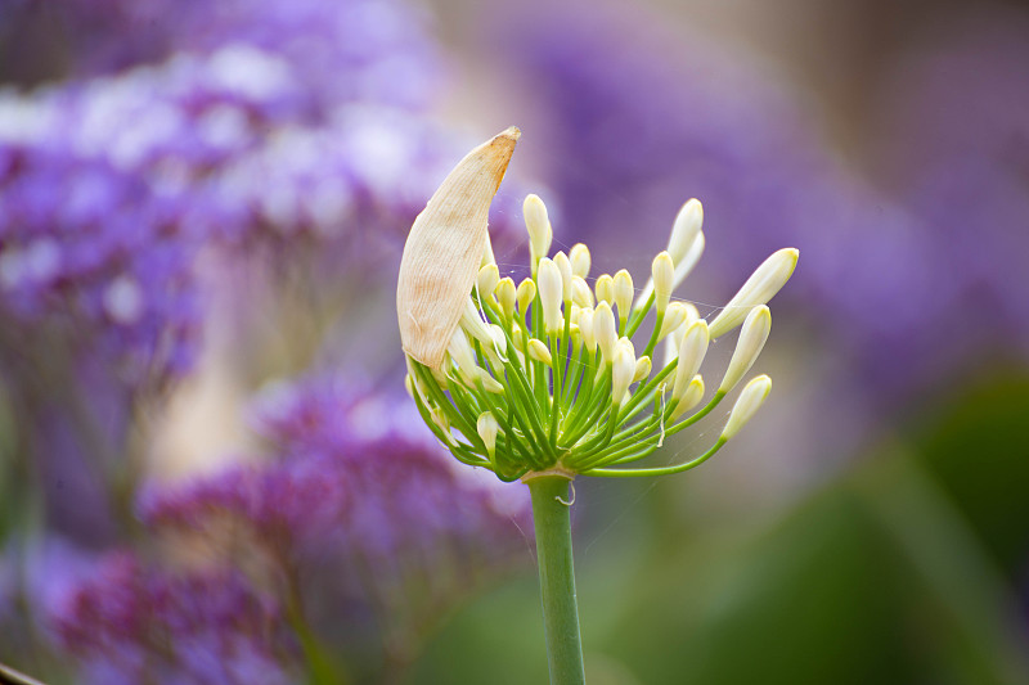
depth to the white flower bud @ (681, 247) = 13 inches
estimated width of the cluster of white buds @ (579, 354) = 3 inches
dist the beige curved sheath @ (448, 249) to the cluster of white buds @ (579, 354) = 2 inches
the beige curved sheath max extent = 2 inches
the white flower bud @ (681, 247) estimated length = 1 inch
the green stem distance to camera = 11 inches
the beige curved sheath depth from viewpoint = 11 inches
